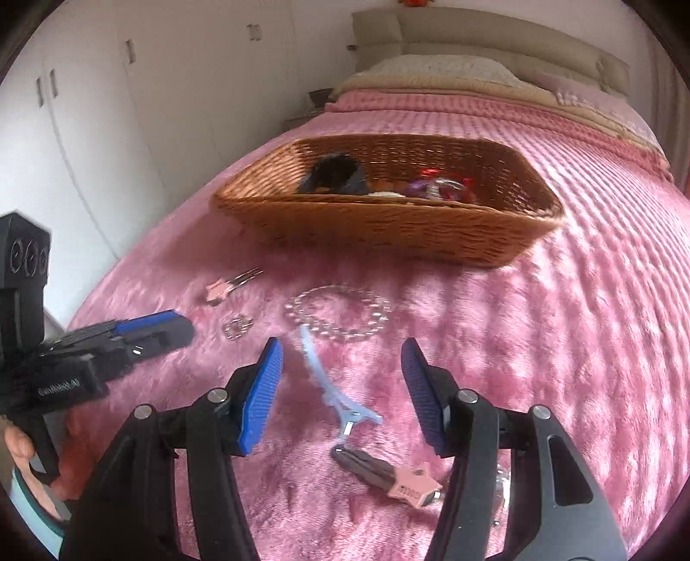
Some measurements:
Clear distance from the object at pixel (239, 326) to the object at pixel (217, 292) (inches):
0.8 inches
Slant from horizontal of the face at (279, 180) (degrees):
74°
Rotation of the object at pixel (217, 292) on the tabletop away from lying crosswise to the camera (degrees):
57°
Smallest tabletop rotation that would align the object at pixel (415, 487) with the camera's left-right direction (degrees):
32°
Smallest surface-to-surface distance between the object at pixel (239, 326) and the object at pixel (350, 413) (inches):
1.7 inches
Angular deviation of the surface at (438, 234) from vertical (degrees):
24°
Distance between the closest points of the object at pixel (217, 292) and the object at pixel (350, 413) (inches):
3.0 inches
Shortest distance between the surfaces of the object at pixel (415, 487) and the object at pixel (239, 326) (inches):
4.0 inches
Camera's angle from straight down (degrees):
46°
